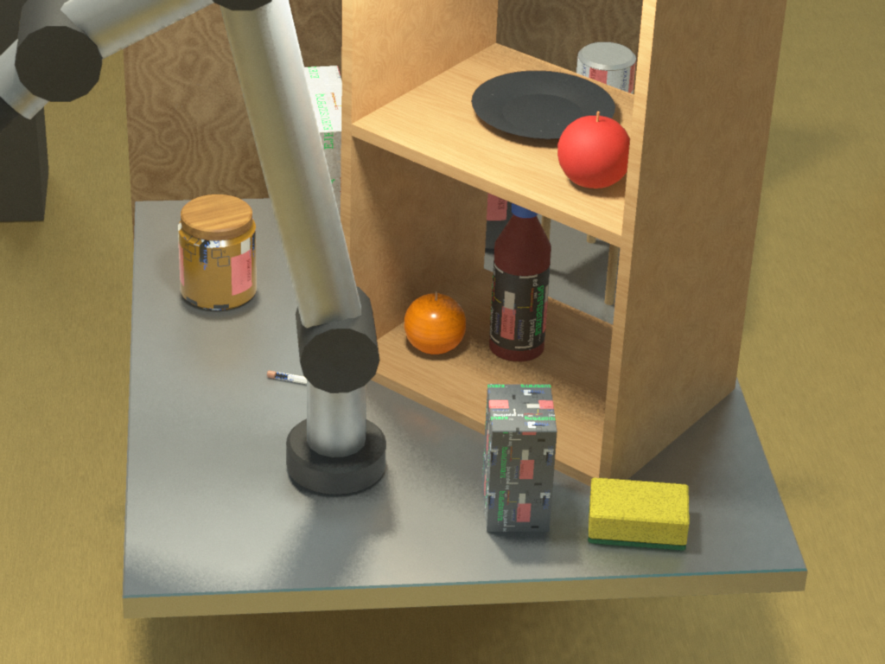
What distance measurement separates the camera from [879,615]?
3.02 meters

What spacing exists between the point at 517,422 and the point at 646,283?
0.19 m

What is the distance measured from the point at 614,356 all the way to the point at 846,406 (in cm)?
135.9

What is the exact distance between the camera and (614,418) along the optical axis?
2199 millimetres

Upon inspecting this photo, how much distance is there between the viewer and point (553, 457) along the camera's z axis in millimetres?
2147

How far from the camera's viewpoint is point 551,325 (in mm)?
2488

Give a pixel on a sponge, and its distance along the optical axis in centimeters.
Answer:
(639, 513), 217.2 centimeters

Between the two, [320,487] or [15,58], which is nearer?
[15,58]

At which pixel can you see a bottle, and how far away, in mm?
(520, 288), 2370 mm

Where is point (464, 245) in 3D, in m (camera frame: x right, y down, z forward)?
(0.026, -0.100, 2.530)

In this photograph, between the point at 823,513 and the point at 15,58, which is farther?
the point at 823,513

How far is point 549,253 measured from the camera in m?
2.37

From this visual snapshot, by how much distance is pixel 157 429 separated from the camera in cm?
232.2

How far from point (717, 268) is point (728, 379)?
0.588 ft

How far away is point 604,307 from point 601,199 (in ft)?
1.37

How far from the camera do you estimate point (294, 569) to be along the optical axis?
2140mm

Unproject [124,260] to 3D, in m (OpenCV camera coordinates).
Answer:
(-0.544, -0.122, 3.718)

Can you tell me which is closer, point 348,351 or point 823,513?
point 348,351

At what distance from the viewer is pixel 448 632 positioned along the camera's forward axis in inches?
116.74
